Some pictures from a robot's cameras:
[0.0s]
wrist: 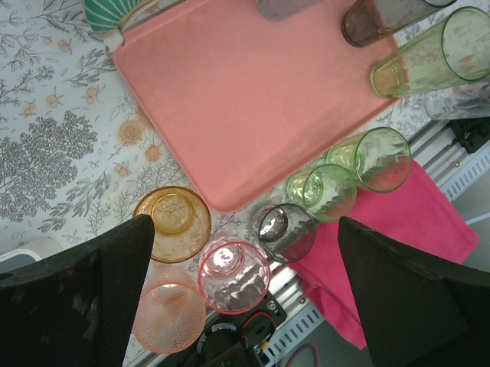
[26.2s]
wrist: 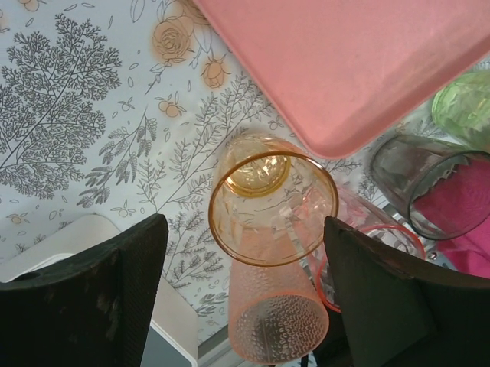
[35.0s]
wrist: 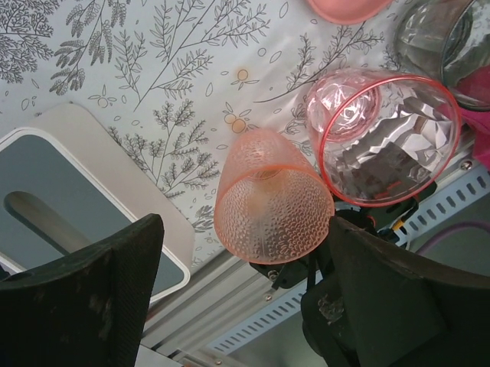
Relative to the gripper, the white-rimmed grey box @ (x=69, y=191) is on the left.
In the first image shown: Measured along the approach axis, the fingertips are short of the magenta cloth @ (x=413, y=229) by 156 mm.
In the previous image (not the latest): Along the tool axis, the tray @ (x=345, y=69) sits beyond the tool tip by 146 mm.
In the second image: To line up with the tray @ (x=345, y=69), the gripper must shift right.
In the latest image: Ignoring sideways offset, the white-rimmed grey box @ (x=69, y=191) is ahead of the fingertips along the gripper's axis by 53 mm.
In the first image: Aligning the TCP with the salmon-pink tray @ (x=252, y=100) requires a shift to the right.
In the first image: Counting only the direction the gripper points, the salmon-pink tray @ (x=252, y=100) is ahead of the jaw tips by 280 mm.
